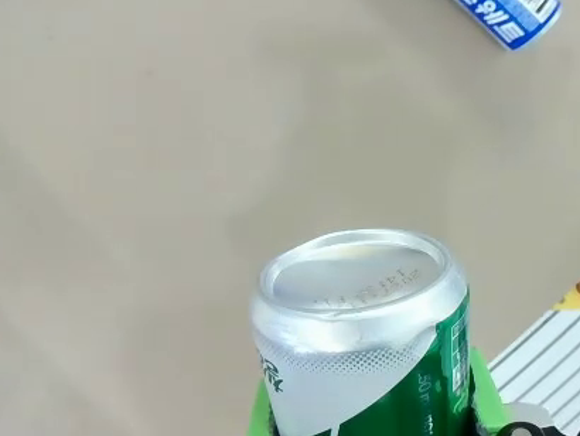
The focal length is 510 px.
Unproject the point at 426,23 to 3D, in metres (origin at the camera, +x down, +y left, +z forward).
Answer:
(-0.139, -0.094, 0.337)

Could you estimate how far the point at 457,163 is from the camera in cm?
35.5

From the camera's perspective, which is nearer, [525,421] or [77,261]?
[525,421]

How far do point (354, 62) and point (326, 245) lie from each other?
0.799 ft

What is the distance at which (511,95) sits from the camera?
346 millimetres

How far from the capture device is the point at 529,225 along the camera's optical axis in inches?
14.34

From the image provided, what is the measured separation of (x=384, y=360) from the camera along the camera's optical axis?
97mm

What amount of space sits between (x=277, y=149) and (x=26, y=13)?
0.723 ft

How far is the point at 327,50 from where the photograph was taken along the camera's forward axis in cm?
34.0

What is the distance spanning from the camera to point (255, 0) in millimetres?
333

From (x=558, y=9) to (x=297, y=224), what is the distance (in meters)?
0.235

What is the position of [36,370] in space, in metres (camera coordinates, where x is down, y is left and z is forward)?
(0.123, 0.215, 0.380)

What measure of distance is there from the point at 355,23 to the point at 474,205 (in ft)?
0.517

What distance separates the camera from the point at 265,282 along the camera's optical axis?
117 millimetres

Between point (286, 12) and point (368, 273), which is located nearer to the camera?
point (368, 273)

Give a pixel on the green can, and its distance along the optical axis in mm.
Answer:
[368, 381], 98 mm

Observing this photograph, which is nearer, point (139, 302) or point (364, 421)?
point (364, 421)

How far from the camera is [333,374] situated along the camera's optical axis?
0.324 ft
